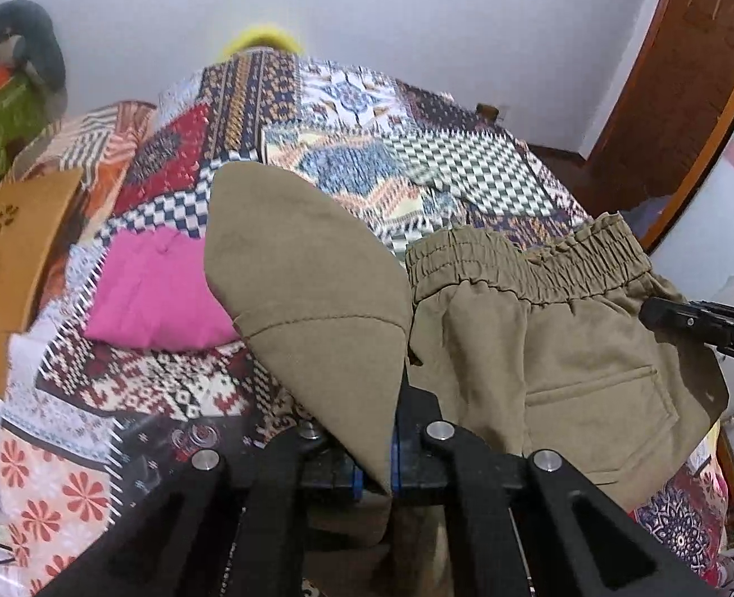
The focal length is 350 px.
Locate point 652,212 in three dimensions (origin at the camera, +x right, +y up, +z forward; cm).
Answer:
(146.3, 41.1, 128.0)

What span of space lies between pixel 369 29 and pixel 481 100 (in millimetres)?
733

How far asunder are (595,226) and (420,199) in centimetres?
20.1

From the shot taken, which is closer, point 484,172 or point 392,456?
point 392,456

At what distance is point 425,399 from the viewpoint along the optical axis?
10.1 cm

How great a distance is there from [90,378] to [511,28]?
1.892 metres

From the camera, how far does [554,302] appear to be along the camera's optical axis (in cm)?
20.1

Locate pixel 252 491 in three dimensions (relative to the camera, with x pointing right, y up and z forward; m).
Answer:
(-0.024, -0.041, 0.063)

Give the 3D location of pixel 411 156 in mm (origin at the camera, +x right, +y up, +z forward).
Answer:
(66, 213, 487)

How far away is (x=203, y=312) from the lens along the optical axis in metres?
0.271

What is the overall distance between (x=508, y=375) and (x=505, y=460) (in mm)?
87

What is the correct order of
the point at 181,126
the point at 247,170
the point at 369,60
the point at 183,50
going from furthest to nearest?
1. the point at 369,60
2. the point at 183,50
3. the point at 181,126
4. the point at 247,170

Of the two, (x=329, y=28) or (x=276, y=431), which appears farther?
(x=329, y=28)

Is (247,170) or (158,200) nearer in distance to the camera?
(247,170)

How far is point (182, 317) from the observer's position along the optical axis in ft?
0.860

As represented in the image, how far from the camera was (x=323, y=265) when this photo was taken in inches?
4.48

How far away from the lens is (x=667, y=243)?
102.0 cm

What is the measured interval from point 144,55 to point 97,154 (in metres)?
0.748

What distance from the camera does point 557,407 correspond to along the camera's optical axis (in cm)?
15.5

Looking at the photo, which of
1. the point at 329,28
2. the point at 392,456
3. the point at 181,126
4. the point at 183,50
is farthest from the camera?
the point at 329,28

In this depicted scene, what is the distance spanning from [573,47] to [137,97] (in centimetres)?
219.6

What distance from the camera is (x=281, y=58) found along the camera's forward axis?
0.531 metres

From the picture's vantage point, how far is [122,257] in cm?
29.3
